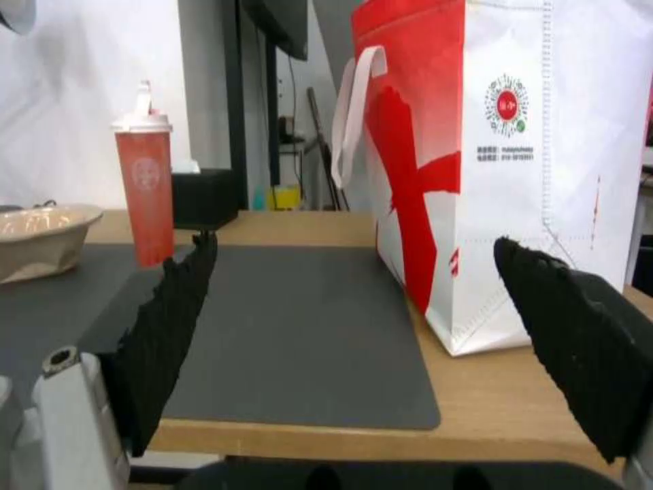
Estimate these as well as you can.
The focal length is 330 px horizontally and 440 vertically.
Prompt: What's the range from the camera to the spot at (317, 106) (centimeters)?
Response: Maybe 298.8 cm.

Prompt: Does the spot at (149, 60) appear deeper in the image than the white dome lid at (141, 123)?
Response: yes

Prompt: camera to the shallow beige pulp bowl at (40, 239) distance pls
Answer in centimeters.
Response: Close to 49.5 cm.

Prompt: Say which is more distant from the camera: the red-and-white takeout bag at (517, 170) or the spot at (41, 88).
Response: Looks like the spot at (41, 88).

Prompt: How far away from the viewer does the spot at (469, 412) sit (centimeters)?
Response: It's roughly 29.7 cm from the lens.

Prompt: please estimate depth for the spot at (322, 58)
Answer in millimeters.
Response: 2924 mm, roughly.

